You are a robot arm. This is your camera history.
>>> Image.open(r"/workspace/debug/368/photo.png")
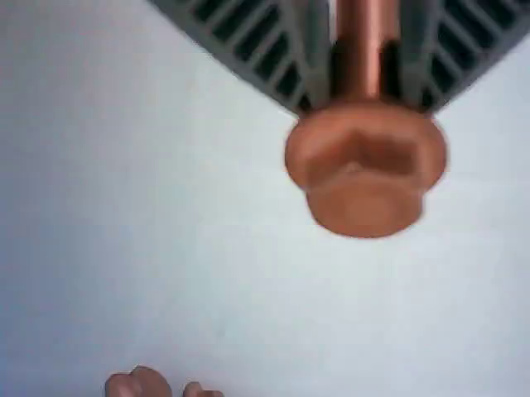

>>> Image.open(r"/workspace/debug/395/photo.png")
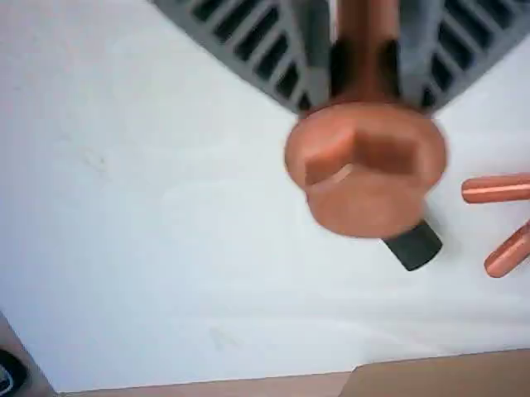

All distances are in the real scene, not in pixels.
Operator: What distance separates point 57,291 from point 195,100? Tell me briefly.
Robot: About 6.7 inches, straight-line.
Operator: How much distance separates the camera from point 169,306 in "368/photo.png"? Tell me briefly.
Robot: Its depth is about 10.8 inches.
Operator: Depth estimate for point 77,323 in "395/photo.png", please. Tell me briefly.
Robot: Somewhere near 10.0 inches.
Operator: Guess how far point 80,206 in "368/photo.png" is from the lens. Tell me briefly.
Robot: Close to 10.2 inches.
